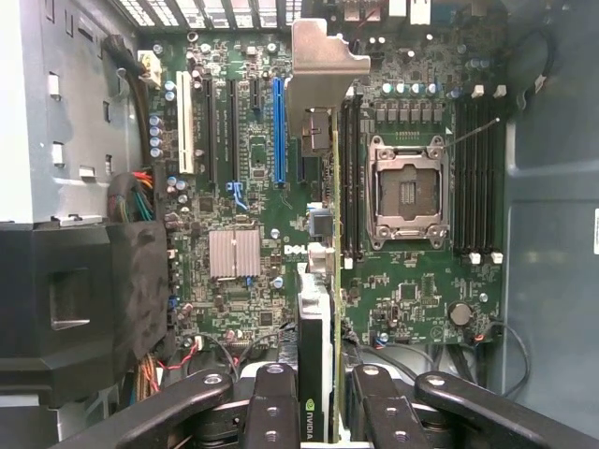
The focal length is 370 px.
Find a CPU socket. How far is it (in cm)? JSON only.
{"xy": [406, 177], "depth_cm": 33.3}
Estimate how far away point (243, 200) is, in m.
0.332
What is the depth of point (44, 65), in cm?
19.9
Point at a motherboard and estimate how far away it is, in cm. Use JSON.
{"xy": [240, 181], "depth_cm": 33.1}
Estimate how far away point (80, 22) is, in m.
0.234
